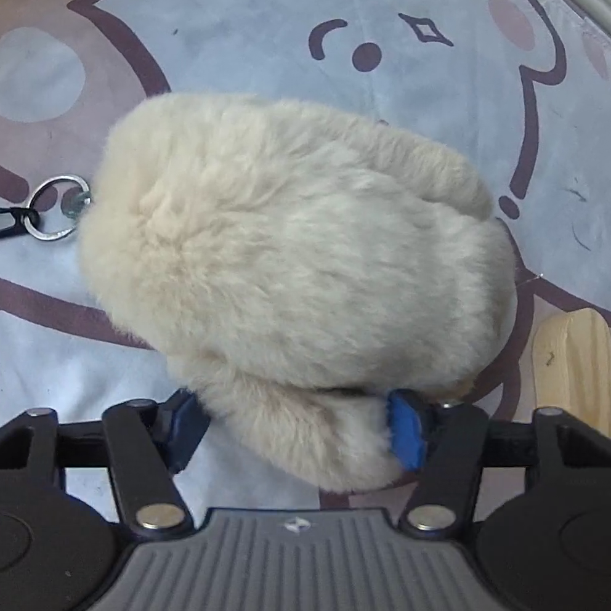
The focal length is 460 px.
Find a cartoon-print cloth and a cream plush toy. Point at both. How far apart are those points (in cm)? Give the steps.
Cartoon-print cloth: at (236, 12), depth ≈ 20.7 cm
Cream plush toy: at (297, 246), depth ≈ 11.0 cm
Gap across the image ≈ 13.2 cm
Depth gap = 20.7 − 11.0 = 9.7 cm
Straight-line distance = √(gap across the image² + depth gap²) = √(13.2² + 9.7²) = 16.4 cm
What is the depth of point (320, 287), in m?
0.110
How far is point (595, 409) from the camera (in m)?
0.186
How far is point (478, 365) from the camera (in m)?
0.131
